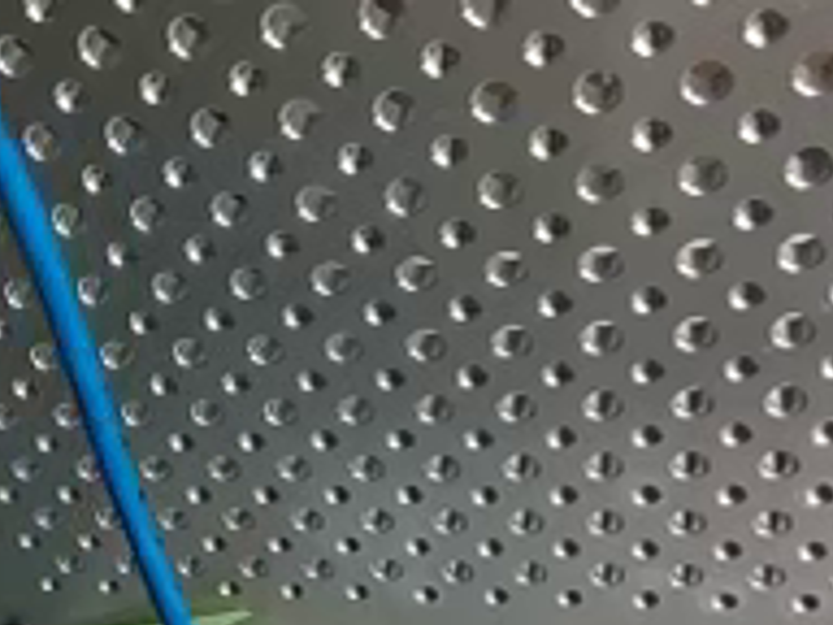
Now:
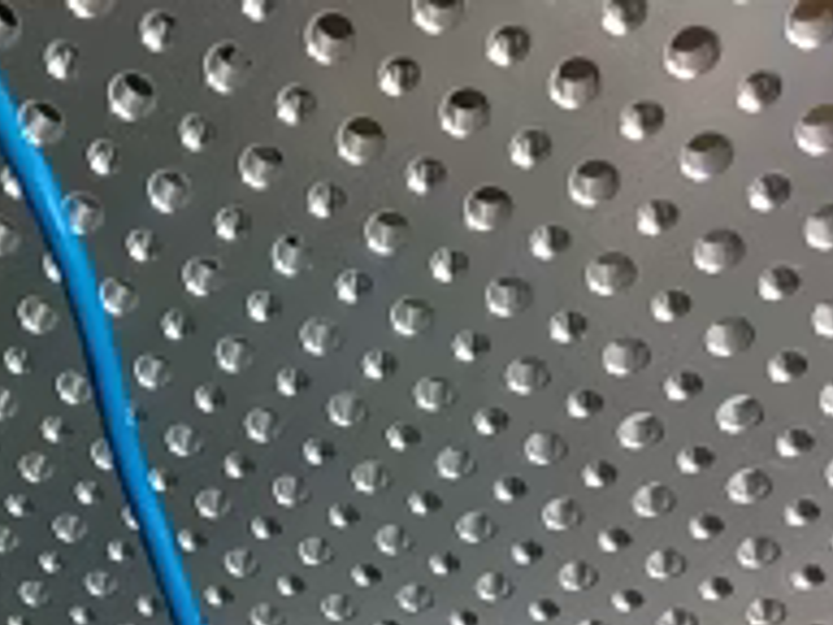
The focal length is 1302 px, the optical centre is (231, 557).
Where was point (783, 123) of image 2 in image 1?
out of view
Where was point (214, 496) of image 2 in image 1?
[212, 127]
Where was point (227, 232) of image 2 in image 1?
out of view
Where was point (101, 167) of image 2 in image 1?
out of view
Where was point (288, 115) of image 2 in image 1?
out of view
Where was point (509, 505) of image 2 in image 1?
[541, 172]
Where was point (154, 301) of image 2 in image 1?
out of view
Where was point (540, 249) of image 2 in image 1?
out of view
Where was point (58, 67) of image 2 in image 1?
out of view
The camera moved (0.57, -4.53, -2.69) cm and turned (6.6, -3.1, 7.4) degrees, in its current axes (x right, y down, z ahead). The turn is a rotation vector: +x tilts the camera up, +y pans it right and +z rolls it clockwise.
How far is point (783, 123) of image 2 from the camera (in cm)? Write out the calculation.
Match in image 1: out of view, so can't triangulate
Depth ≈ 23.6 cm
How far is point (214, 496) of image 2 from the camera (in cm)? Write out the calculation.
Match in image 1: (212, 127)
Lens distortion: small
With the camera's turn undone = (212, 127) rotated by (-6.6, 3.1, -7.4) degrees = (238, 289)
Shift in y = 289 − 496 = -207 px
Pixels from centre = 289 − 557 = -268 px
Depth = (focal length × move down − pixels from centre × move ahead) / shift = (1302 × (-4.53) − (-268) × (-2.69)) / (-207) = (-5898.06 − 720.92) / (-207) = -6618.98 / (-207) = 32.0 cm
